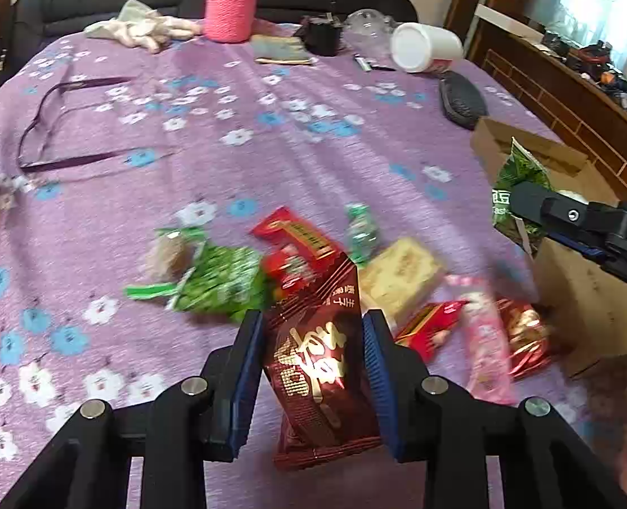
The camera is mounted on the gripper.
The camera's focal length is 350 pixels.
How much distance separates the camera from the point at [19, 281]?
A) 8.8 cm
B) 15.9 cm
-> B
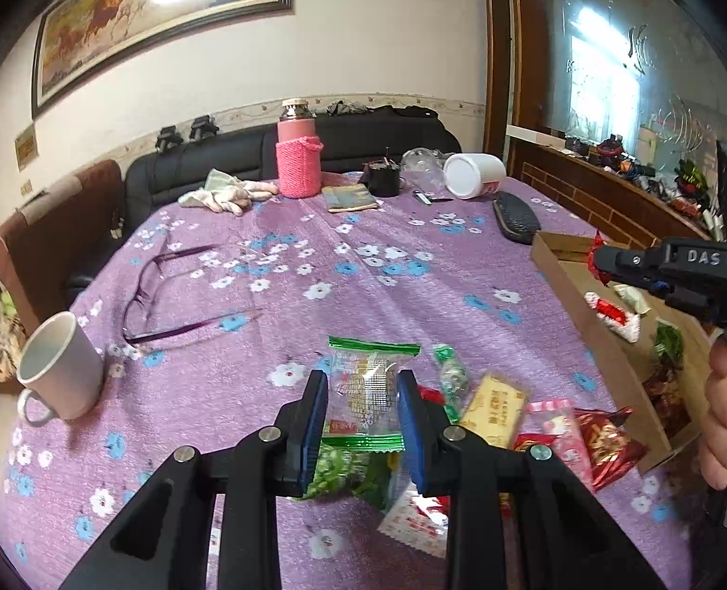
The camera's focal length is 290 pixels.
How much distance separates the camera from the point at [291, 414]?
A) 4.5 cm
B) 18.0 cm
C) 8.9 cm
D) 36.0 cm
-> C
